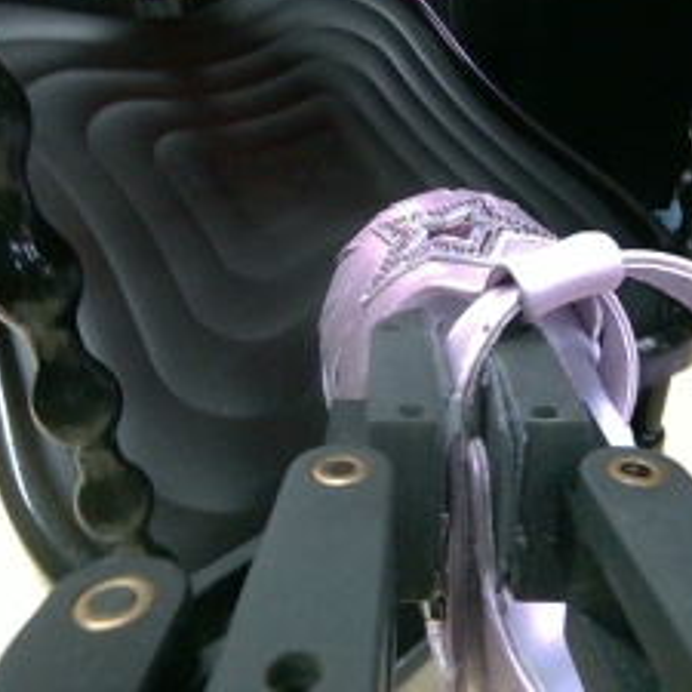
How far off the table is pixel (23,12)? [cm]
approximately 21.3 centimeters
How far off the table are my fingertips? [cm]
approximately 18.7 centimeters
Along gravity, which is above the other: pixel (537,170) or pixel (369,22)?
pixel (369,22)
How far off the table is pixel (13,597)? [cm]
approximately 0.0 centimeters
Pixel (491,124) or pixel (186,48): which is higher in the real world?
pixel (186,48)
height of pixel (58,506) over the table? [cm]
approximately 12.2 centimeters
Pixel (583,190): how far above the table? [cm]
approximately 12.9 centimeters
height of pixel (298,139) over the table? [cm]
approximately 16.0 centimeters
